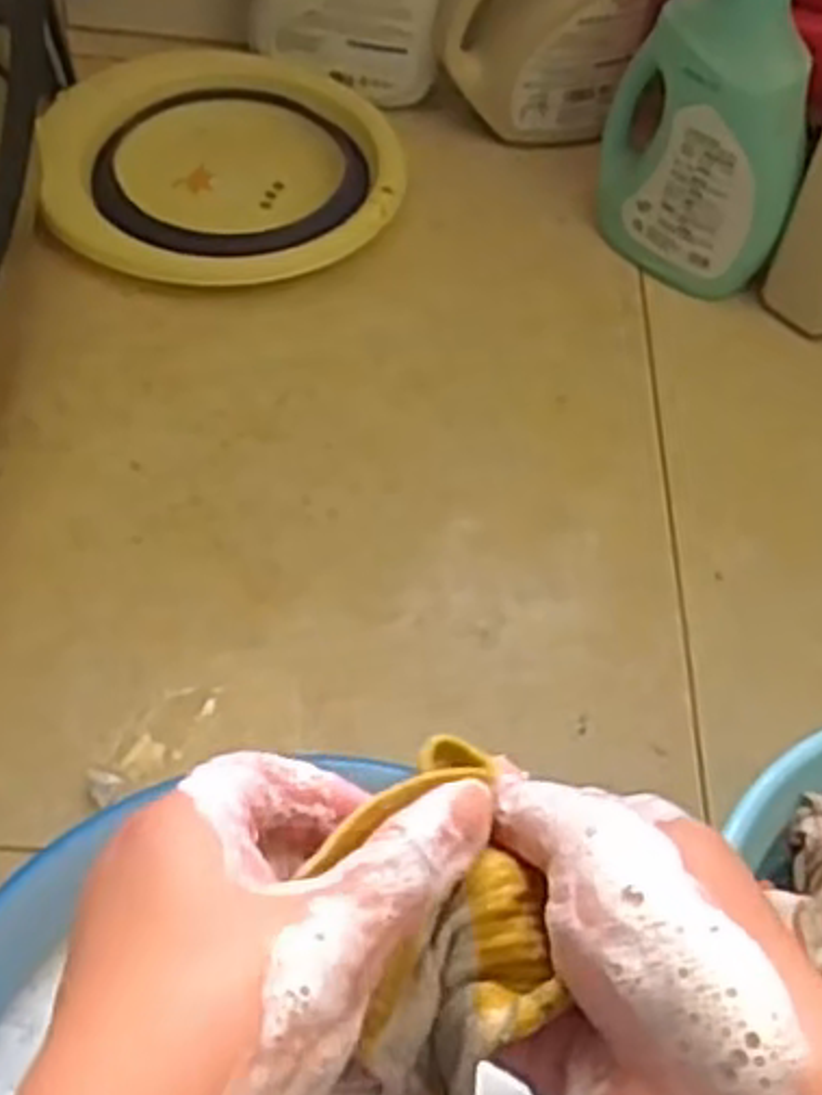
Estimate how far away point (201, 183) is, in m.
1.106
